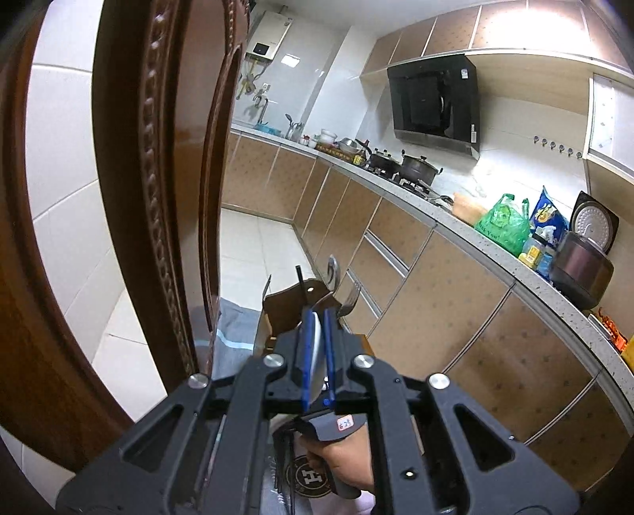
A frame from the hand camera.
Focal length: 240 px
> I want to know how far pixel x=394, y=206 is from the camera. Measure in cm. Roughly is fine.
Approximately 109 cm.
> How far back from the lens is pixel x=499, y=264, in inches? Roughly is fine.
Approximately 22 in.
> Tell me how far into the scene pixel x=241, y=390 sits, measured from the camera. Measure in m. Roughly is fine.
Somewhere near 0.06 m.
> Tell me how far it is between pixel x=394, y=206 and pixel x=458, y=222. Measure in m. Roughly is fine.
Close to 0.39 m.
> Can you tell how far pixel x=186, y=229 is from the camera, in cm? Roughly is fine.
Somewhere near 18 cm.
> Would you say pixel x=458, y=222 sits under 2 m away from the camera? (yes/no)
yes
